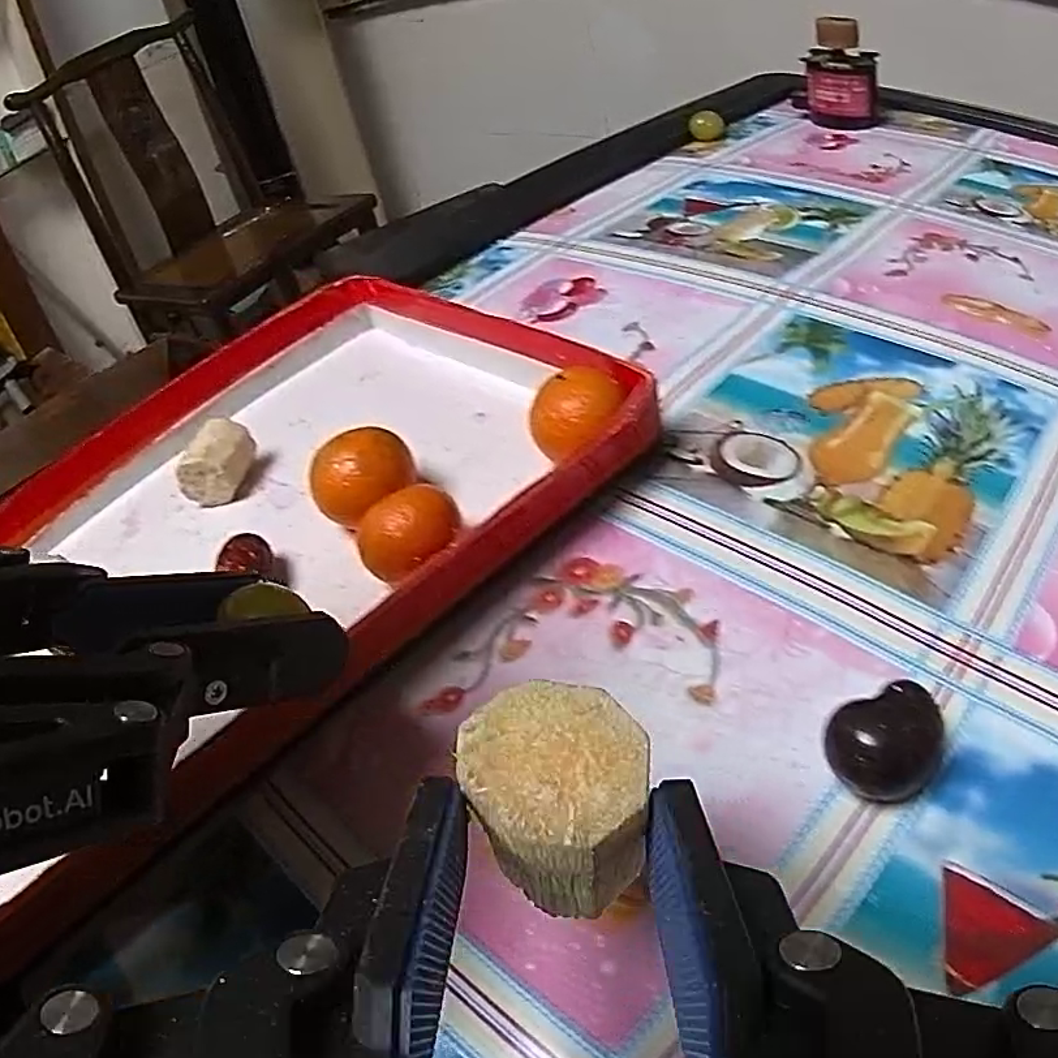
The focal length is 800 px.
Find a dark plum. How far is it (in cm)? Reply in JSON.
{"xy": [887, 742], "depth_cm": 17.0}
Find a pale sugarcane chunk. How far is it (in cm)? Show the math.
Location: (553, 794)
Edges: (462, 791), (648, 808)
Size in pixels = sqrt((648 - 462)**2 + (808 - 791)**2) = 187 px
Physical size ~ 2.8 cm
Distance = focal length * physical size / size in pixels = 800 * 2.8 / 187 = 12.0 cm
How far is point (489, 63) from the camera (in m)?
1.546
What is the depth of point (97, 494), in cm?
33.0
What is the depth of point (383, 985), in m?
0.075
